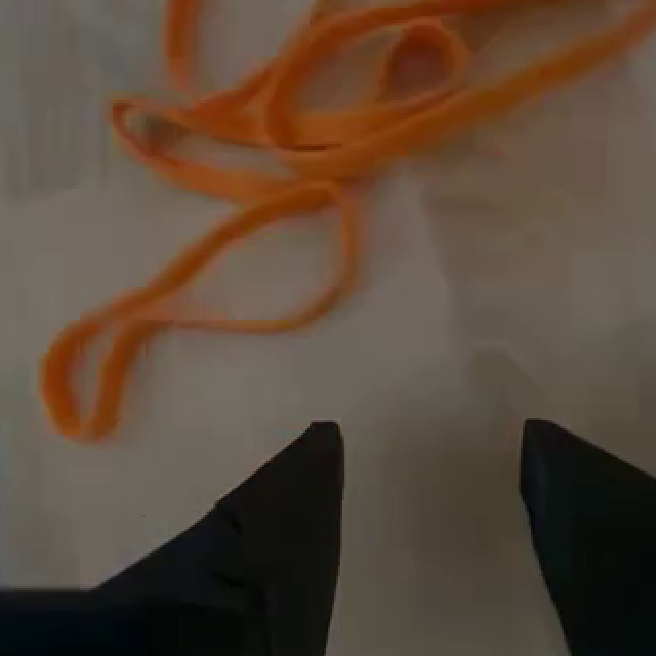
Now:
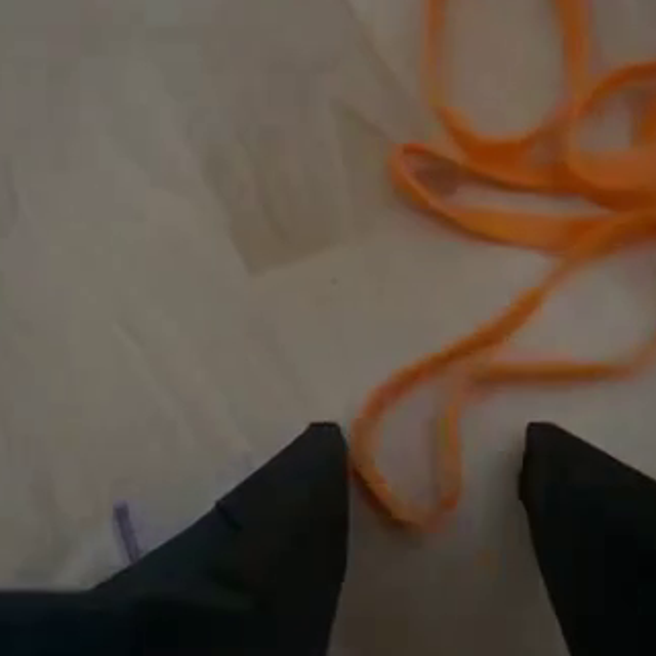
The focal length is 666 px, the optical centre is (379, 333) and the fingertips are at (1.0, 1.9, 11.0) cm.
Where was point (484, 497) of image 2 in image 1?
[141, 418]
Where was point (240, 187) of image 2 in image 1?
[22, 123]
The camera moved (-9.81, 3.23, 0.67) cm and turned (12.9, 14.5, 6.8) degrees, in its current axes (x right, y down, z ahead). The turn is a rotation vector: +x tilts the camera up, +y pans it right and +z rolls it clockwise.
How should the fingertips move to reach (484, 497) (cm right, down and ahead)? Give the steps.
Same point in image 1: (141, 418)
Lens distortion: small
Corrected for the turn = (141, 418) rotated by (-12.9, -14.5, -6.8) degrees = (-73, 648)
Disparity in x = -73 - 484 = -557 px
Pixels from centre = -73 - 379 = -452 px
Depth = (focal length × move right - pixels from centre × move ahead) / disparity = (666 × (-9.81) - (-452) × 0.67) / (-557) = (-6533.46 - (-302.84)) / (-557) = -6230.62 / (-557) = 11.2 cm
Right of the camera = (x - centre x) × depth / focal length = (484 - 379) × 11.2 / 666 = 1.8 cm
Down from the camera = (y - centre y) × depth / focal length = (497 - 333) × 11.2 / 666 = 2.8 cm
Offset = (right, down, depth) - fingertips = (1.8, 2.8, 11.2) - (1.0, 1.9, 11.0) = (0.8, 0.9, 0.2) cm
Between the fingers? yes
